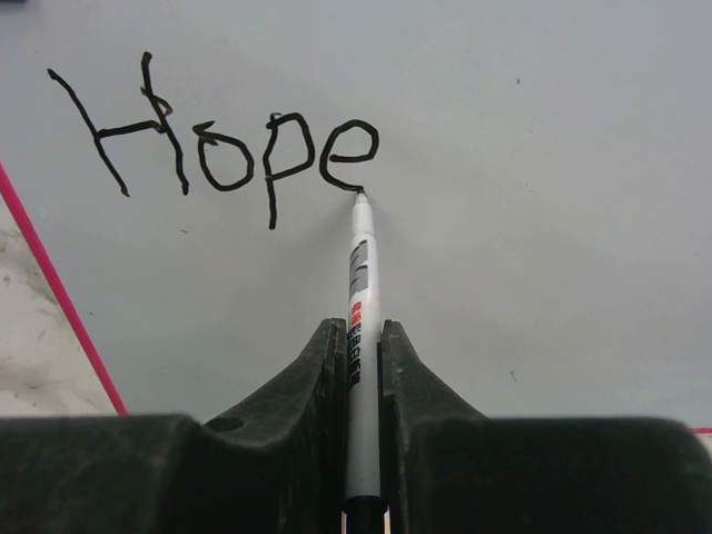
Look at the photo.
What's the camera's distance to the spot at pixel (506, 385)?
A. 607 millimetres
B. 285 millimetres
B. 285 millimetres
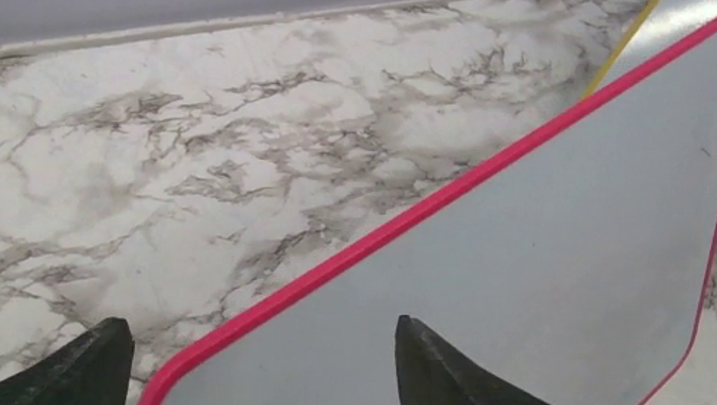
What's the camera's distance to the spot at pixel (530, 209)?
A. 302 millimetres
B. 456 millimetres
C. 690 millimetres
A. 302 millimetres
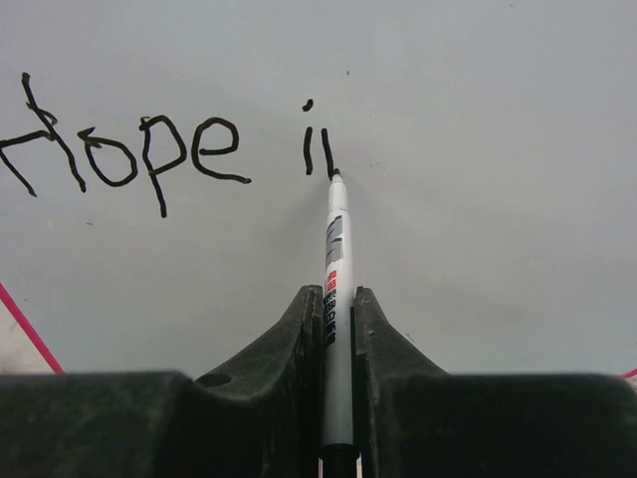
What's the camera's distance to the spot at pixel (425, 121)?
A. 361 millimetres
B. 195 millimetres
B. 195 millimetres
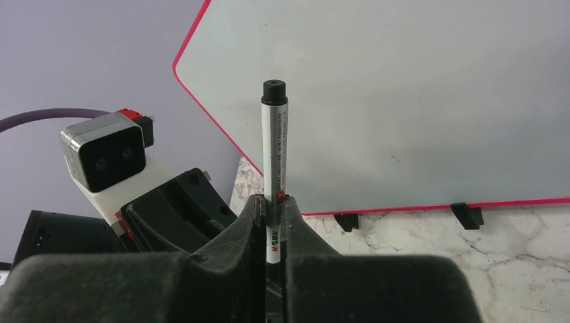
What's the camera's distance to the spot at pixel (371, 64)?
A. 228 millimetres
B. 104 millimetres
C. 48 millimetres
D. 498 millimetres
A. 228 millimetres
